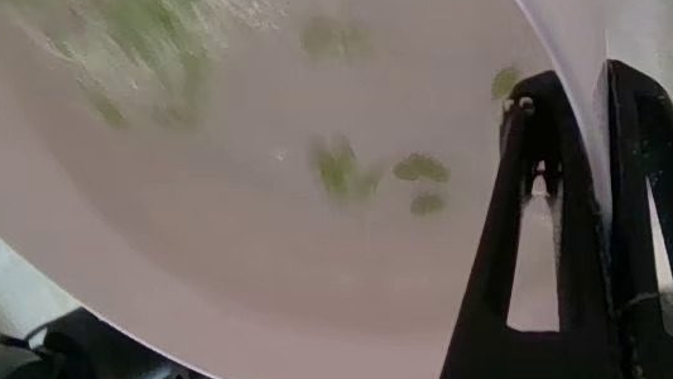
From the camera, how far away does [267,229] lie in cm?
22.1

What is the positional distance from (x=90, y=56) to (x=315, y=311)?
0.272 feet

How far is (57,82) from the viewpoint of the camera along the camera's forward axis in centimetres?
21.3

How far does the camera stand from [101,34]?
0.685 feet

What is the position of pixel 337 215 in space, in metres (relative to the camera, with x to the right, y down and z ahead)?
(0.001, 0.006, 0.214)

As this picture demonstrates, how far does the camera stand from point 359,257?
21.1 centimetres

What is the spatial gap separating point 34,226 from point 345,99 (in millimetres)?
79

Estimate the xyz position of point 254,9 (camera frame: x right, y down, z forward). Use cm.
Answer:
(-1.9, -4.4, 20.3)

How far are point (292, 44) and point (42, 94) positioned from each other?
0.198 feet

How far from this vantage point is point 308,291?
21.6 centimetres

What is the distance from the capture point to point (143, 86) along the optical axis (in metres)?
0.216

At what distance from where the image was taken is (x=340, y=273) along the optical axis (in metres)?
0.213

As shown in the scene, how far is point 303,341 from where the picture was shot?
0.210 meters
